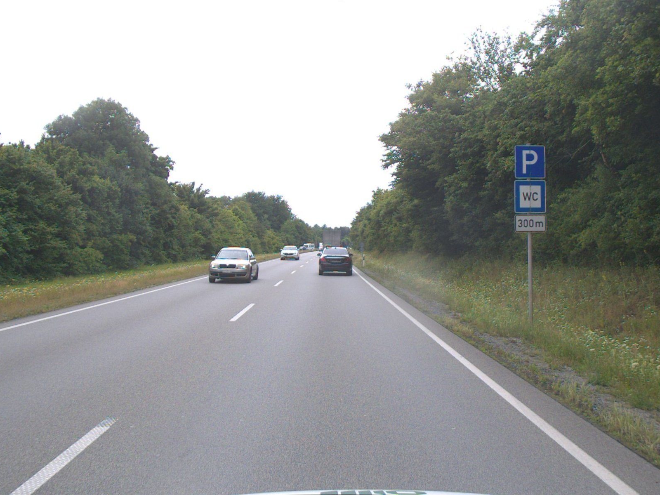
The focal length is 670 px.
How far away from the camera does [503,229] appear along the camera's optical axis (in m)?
27.4

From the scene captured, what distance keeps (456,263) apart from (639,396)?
89.8 feet

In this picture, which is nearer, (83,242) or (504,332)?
(504,332)

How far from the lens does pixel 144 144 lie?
63756mm

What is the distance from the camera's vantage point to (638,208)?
576 inches

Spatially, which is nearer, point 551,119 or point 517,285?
point 551,119

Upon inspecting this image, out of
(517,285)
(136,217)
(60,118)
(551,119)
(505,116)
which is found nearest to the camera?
(551,119)

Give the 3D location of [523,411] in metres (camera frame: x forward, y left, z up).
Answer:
(6.21, -1.81, -1.47)

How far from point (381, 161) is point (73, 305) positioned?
2515 centimetres

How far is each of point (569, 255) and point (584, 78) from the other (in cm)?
677

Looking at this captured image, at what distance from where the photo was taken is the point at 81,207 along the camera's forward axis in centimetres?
3892

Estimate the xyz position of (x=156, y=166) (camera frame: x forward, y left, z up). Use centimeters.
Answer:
(6843, 1780, 792)

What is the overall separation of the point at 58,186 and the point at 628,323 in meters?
35.1

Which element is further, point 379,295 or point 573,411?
point 379,295

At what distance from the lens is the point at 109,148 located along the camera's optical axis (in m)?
61.4

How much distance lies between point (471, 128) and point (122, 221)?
2874 cm

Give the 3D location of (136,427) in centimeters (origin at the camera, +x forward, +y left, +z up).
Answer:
(573, 165, -147)

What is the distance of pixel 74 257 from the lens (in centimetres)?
4031

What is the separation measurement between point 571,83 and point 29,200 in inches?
1194

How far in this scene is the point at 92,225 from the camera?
44.8 metres

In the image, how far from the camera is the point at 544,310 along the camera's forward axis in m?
17.2

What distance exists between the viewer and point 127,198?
1989 inches

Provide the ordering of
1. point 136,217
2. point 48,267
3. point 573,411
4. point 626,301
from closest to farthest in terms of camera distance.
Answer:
point 573,411 → point 626,301 → point 48,267 → point 136,217
